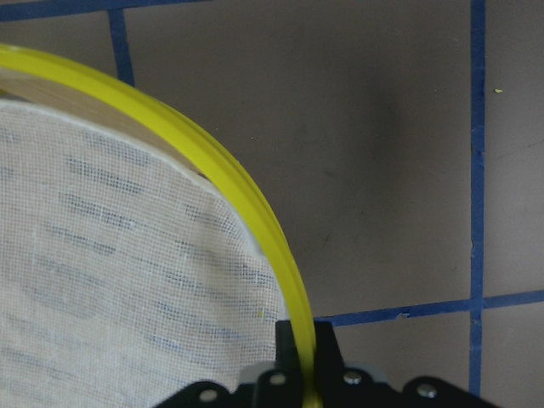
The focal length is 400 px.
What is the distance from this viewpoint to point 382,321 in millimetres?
305

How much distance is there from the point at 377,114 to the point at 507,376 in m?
0.242

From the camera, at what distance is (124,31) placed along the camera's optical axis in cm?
25.2

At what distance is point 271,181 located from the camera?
0.910 feet

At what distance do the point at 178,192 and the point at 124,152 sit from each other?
0.090 feet

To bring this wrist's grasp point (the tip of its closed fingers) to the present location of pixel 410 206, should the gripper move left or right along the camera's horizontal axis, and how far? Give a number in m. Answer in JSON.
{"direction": "right", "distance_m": 0.088}

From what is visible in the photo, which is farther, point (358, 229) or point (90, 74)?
point (358, 229)

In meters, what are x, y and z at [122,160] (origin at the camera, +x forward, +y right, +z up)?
(0.165, -0.063, 0.018)

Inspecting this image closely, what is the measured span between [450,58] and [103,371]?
0.279 meters

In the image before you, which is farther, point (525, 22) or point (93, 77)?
point (525, 22)

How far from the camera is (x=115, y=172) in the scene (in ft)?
0.552

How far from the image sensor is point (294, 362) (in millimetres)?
127

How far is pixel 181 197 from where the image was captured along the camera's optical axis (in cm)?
16.4

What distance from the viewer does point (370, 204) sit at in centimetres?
28.5

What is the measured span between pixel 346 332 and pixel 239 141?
0.548ft

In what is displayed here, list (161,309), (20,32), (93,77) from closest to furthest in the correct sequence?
1. (93,77)
2. (161,309)
3. (20,32)

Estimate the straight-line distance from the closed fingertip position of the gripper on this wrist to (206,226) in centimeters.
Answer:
6.3

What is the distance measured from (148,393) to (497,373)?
281 millimetres

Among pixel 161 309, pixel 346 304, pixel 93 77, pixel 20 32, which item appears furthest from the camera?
pixel 346 304

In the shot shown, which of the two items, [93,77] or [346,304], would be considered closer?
[93,77]

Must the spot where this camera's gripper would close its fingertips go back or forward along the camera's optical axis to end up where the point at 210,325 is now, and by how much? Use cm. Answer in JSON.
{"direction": "forward", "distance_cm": 1.9}

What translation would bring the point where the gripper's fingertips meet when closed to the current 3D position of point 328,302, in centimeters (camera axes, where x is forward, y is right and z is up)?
(13.9, 3.0, -1.7)

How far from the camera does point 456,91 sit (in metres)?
0.270

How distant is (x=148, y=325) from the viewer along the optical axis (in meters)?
0.184

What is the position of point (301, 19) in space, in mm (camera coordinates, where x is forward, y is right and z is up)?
(256, 18, 119)

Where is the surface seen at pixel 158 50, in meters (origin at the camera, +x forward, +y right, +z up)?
(0.255, -0.074, 0.099)
